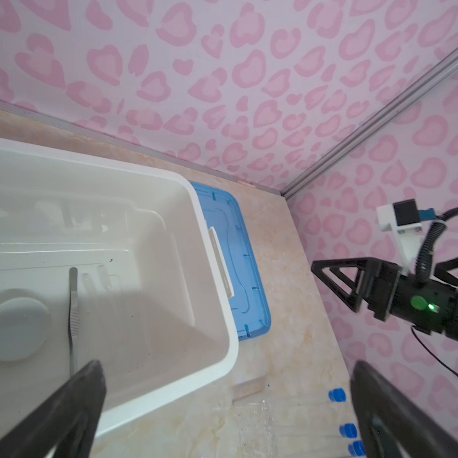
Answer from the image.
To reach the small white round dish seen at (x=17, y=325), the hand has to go left.
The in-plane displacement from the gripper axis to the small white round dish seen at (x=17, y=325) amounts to 23.6 centimeters left and 13.7 centimeters down.
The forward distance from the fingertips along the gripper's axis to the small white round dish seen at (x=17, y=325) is 15.8 centimeters.
